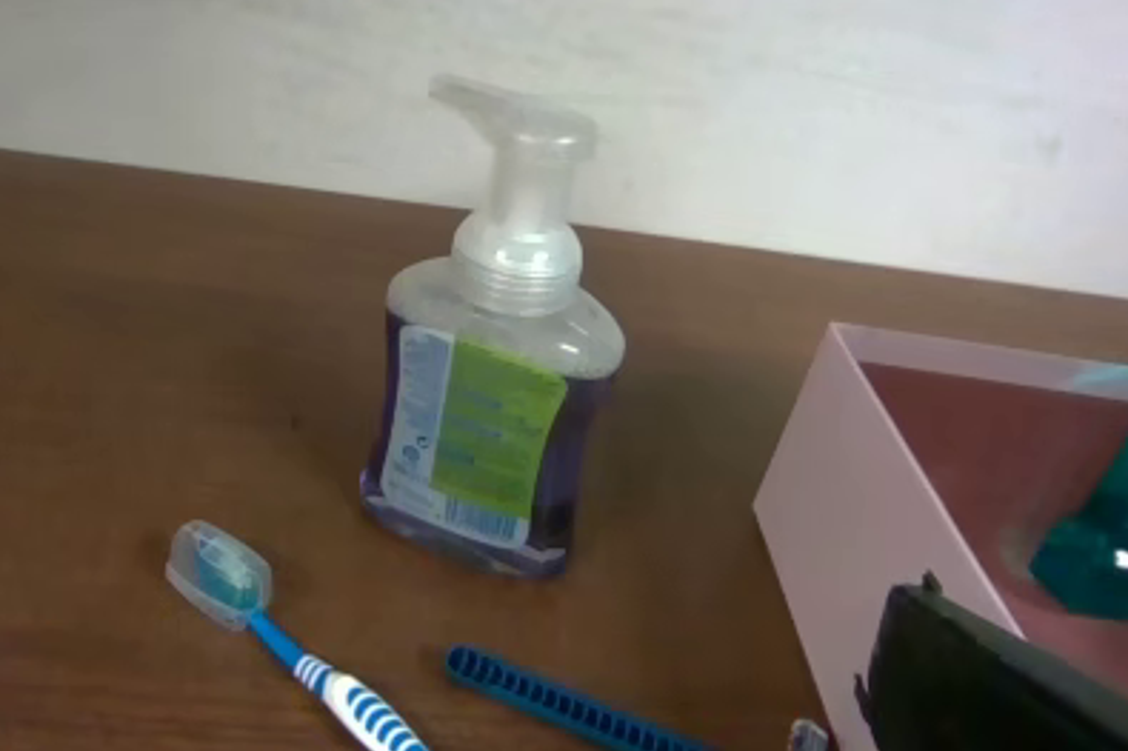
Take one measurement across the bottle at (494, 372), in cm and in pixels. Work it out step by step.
True span ≈ 16.4 cm
Edges: (455, 556), (552, 107)
Span in the image = sqrt((552 - 455)^2 + (556 - 107)^2) = 459 px
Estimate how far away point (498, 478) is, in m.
0.318
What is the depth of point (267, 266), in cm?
52.5
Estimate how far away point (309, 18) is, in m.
0.572
